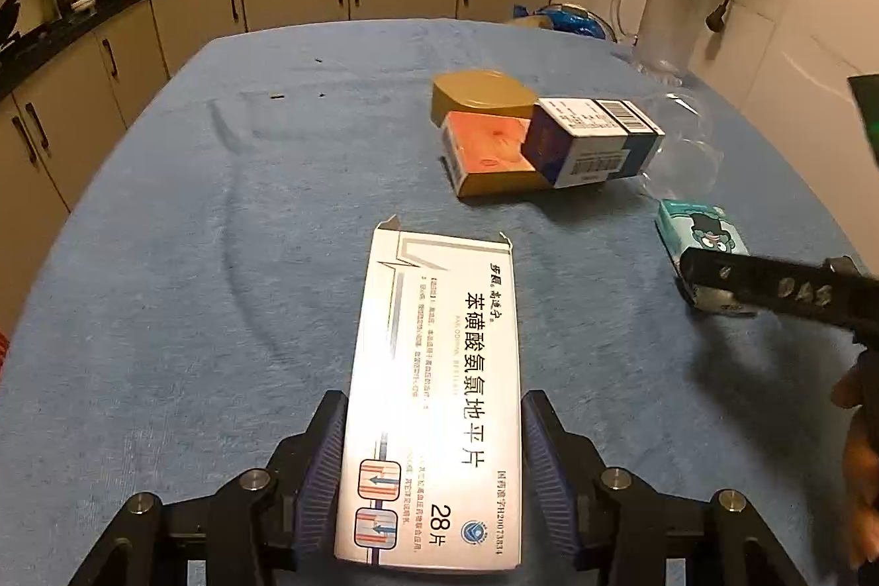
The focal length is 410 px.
How wide is the small carton @ <429, 483>, for grasping purposes?
1) 46 millimetres 2) 89 millimetres 3) 12 millimetres 4) 23 millimetres
Answer: 1
Work out how far the small carton @ <429, 483> is from the camera's viewpoint.
1) 44 millimetres 2) 94 millimetres 3) 65 millimetres 4) 137 millimetres
Answer: 2
